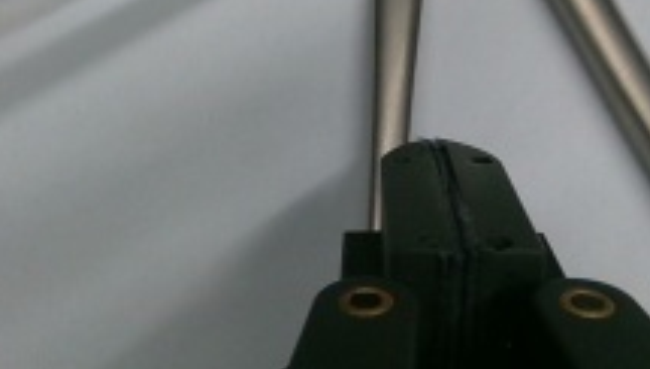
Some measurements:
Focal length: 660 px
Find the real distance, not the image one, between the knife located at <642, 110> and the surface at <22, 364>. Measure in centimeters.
12.0
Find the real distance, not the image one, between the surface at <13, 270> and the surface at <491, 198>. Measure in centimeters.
8.1
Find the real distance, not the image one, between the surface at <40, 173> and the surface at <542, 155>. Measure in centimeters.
9.3
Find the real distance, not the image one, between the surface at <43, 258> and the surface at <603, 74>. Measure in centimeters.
11.1
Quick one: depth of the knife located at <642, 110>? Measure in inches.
4.9
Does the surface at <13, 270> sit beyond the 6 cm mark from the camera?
Yes
